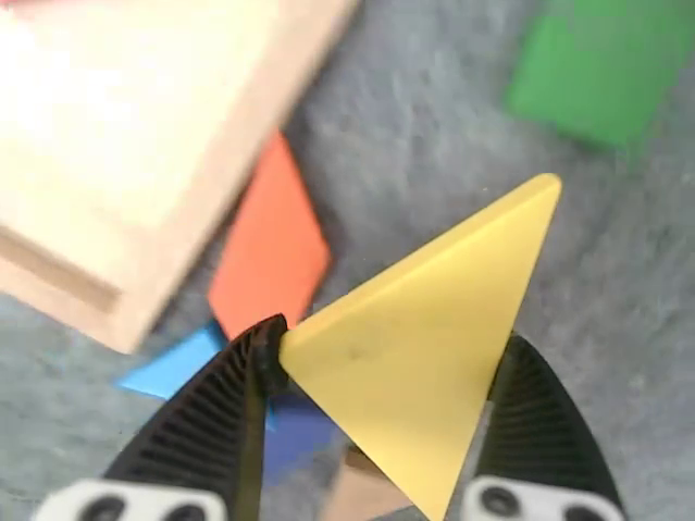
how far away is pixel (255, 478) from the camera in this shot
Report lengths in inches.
Roughly 3.5 inches.
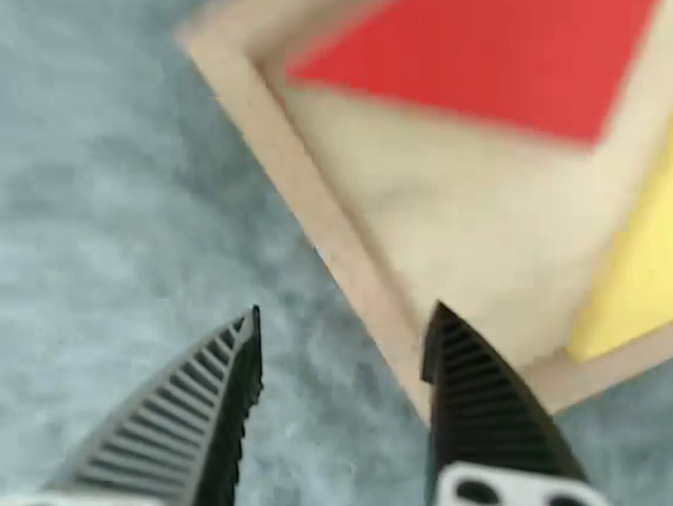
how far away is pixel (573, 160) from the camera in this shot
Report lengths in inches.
Roughly 4.9 inches.
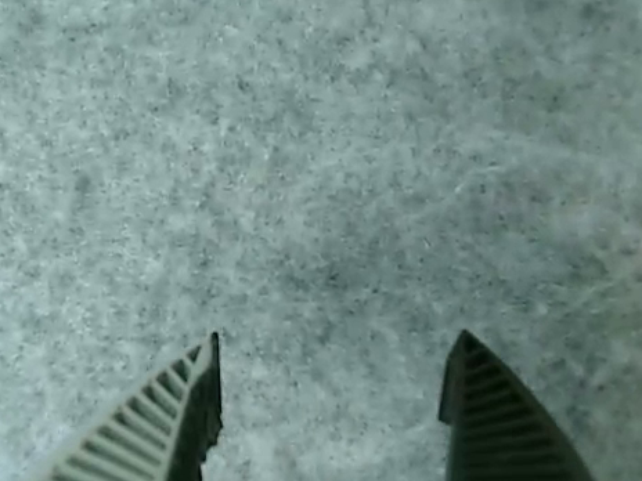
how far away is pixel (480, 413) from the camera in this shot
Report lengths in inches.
Roughly 4.1 inches.
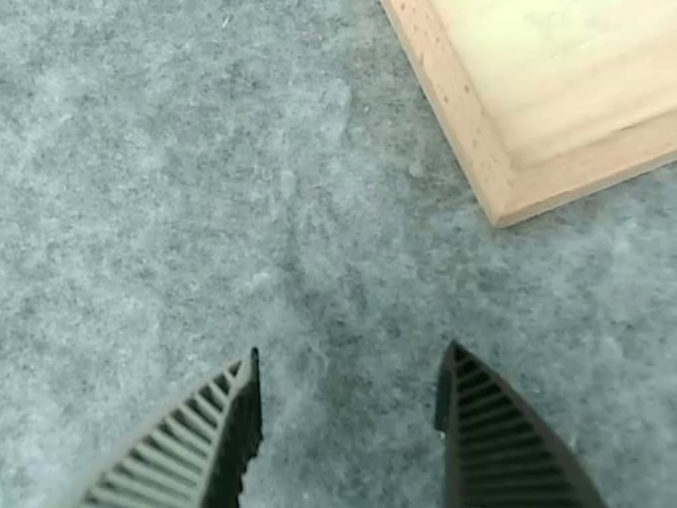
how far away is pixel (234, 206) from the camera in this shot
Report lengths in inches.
Roughly 6.5 inches.
